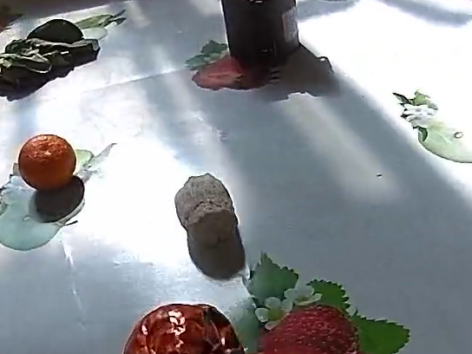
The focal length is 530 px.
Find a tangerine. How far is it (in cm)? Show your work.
Position in the image: (47, 162)
Edges: (17, 162), (76, 162)
Size in pixels = 76 - 17 = 59 px
Actual size ≈ 3.6 cm
Distance from the camera = focal length * actual size / size in pixels = 530 * 3.6 / 59 = 32.3 cm
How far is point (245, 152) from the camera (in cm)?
31.1
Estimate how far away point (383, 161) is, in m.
0.282
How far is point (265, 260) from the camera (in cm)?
24.9
